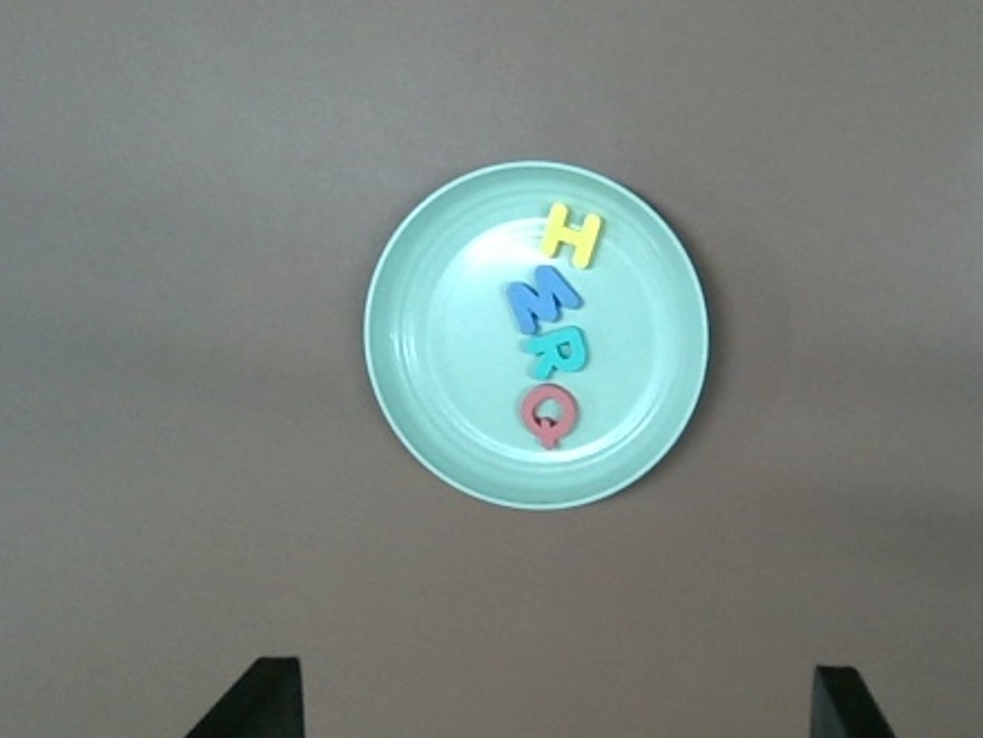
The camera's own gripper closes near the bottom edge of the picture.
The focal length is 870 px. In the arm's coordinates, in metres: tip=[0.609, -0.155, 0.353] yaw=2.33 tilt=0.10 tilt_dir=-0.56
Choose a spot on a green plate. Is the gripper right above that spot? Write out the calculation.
Green plate: at (417, 362)
Going straight down, the gripper lands at: (651, 422)
Error right in the image ≈ -0.140 m
Error up in the image ≈ 0.036 m
Image right, in the arm's axes = (cos(yaw), sin(yaw)) = (cos(2.33), sin(2.33)) = (-0.688, 0.725)
Image up, in the arm's axes = (-sin(yaw), cos(yaw)) = (-0.725, -0.688)
Move = error right × image right + error up × image up = -0.140 × (-0.688, 0.725) + 0.036 × (-0.725, -0.688) = (0.070, -0.126) m
Target = tip + move = (0.609, -0.155) + (0.070, -0.126) = (0.679, -0.281) m
Length of the move = √(0.070² + (-0.126)²) = 0.144 m
Lined up (within 0.02 m)? 0.144 ≥ 0.02, so no
